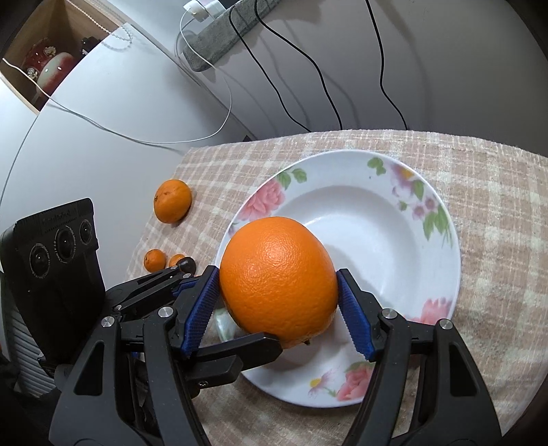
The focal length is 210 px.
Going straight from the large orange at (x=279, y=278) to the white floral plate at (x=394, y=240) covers 0.083 metres.
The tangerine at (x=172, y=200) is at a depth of 0.294 metres.
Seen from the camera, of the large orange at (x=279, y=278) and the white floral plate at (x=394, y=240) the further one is the white floral plate.
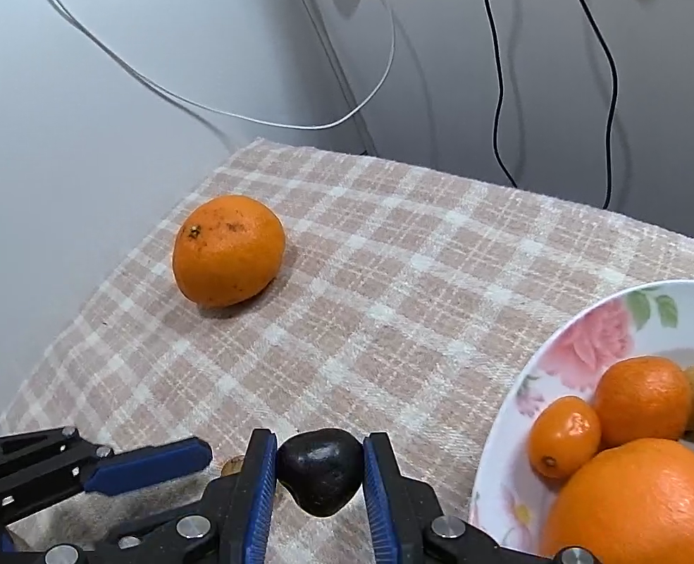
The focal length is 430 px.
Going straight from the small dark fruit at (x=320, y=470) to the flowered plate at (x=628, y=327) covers 0.130 metres.
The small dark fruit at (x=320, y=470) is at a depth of 0.109 metres.
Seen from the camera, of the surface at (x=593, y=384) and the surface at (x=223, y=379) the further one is the surface at (x=223, y=379).
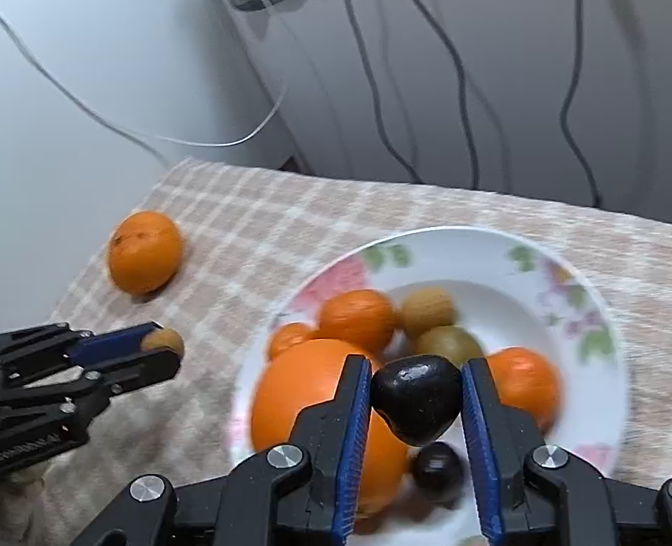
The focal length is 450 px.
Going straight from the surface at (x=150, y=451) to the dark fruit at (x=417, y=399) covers 0.222 metres.
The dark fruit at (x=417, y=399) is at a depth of 0.113 metres.
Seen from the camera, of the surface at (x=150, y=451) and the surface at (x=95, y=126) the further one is the surface at (x=95, y=126).
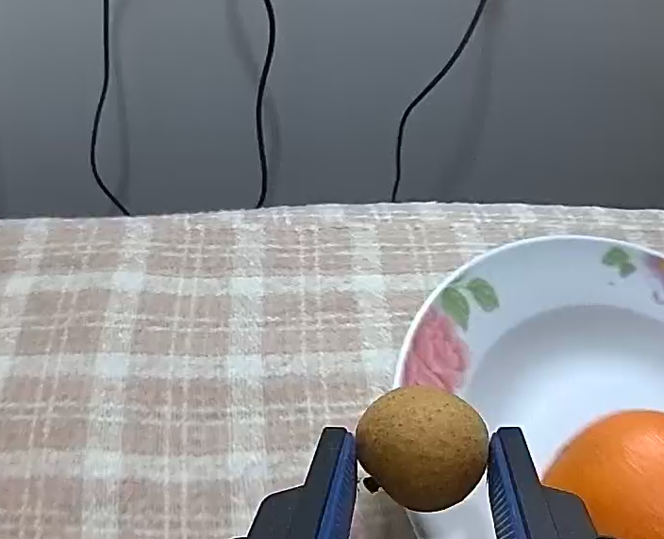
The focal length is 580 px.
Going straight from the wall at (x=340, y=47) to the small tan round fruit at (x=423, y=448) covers 0.343 metres.
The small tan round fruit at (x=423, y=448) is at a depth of 0.110 metres.
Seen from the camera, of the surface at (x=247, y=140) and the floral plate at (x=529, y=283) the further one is the surface at (x=247, y=140).
